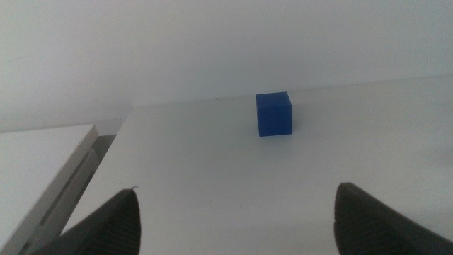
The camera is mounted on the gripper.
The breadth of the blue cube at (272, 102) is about 0.050 m.
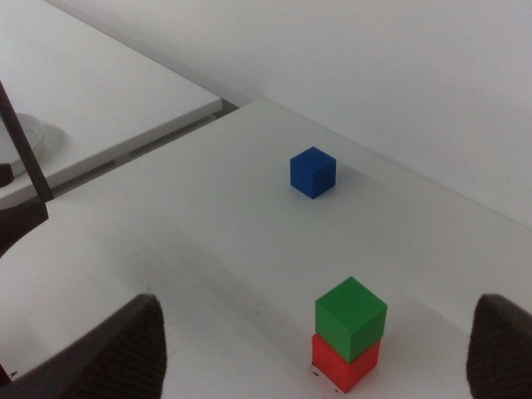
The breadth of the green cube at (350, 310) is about 0.069 m.
